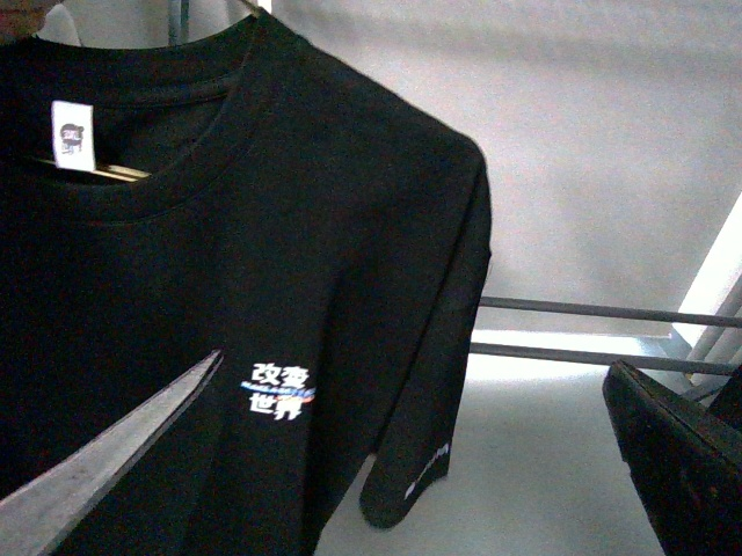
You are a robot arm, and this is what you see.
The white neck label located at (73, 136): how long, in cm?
3.2 centimetres
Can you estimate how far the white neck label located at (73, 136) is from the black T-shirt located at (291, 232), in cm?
11.8 centimetres
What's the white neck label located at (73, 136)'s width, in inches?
0.8 inches
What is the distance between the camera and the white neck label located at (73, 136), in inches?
9.0 inches
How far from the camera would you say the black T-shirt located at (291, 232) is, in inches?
9.9 inches
